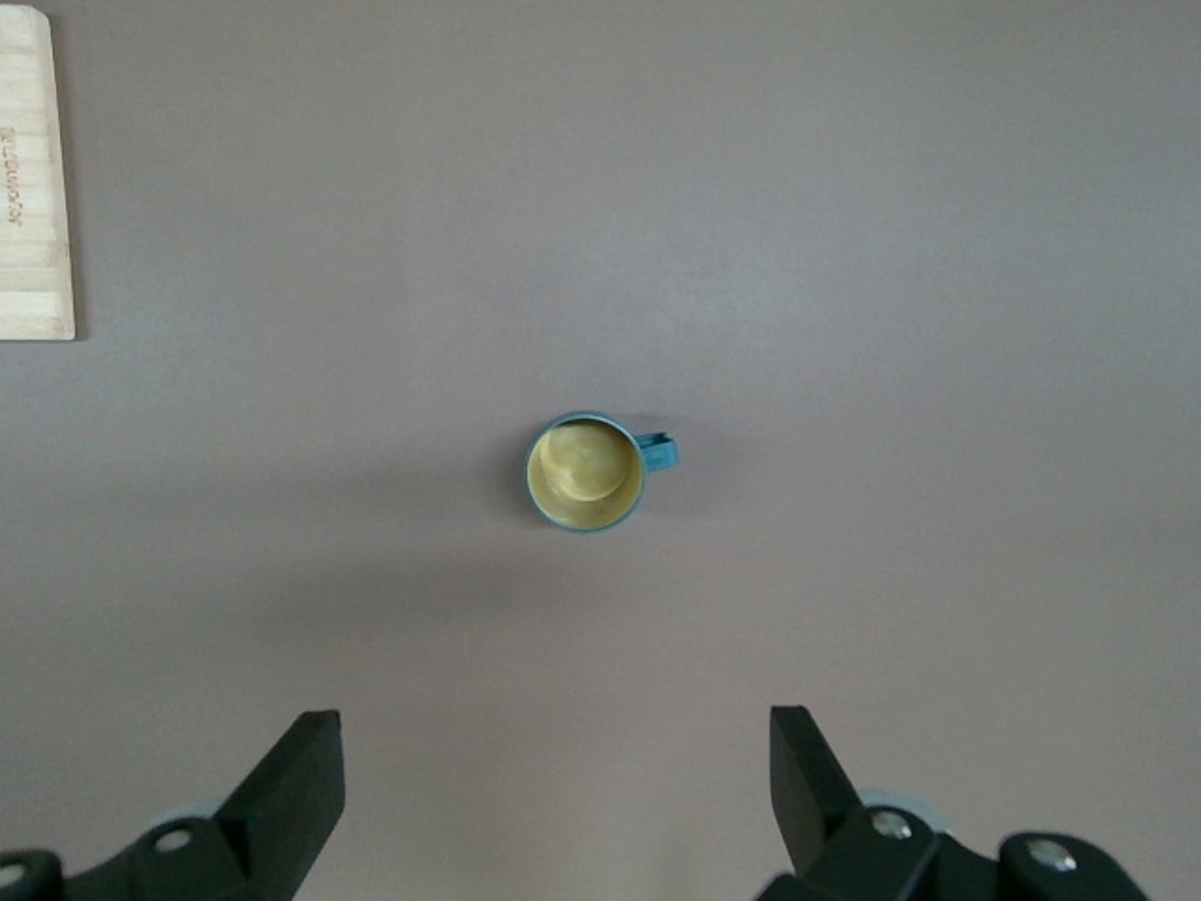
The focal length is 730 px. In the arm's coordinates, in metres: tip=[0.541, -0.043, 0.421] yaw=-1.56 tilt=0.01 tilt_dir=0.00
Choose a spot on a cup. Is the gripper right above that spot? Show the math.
Cup: pixel (590, 464)
Spot straight below the gripper: (586, 475)
Offset right in the picture ≈ 0.003 m
Offset up in the picture ≈ 0.009 m
Picture right, in the arm's axes = (cos(yaw), sin(yaw)) = (cos(-1.56), sin(-1.56)) = (0.011, -1.000)
Picture up, in the arm's axes = (-sin(yaw), cos(yaw)) = (1.000, 0.011)
Move = offset right * picture right + offset up * picture up = 0.003 * (0.011, -1.000) + 0.009 * (1.000, 0.011) = (0.009, -0.003) m
Goal = tip + move = (0.541, -0.043) + (0.009, -0.003) = (0.550, -0.046) m
Distance to move = sqrt(0.009^2 + (-0.003)^2) = 0.009 m
Lined up (within 0.02 m)? 0.009 < 0.02, so yes
